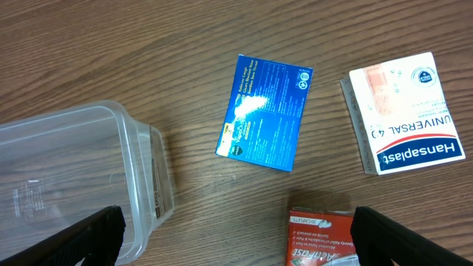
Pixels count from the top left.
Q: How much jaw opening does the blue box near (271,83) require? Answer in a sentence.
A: My estimate is 8 cm.
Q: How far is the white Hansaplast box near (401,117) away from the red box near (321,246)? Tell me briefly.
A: About 15 cm.
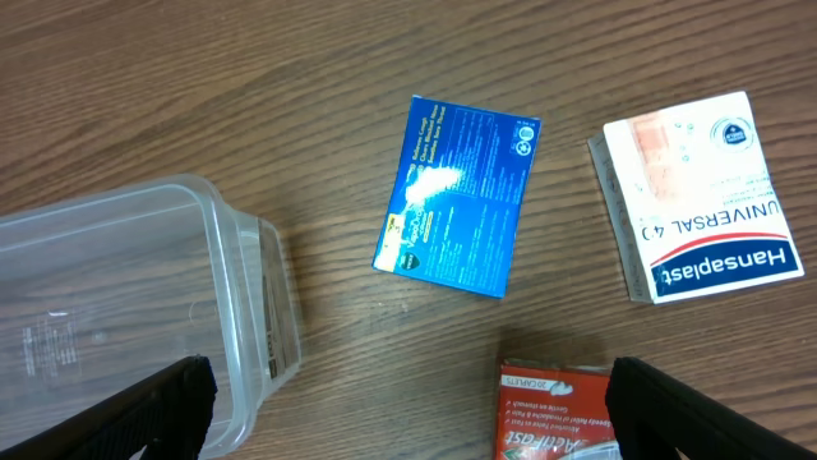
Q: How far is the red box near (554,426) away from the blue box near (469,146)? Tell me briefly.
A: About 17 cm.
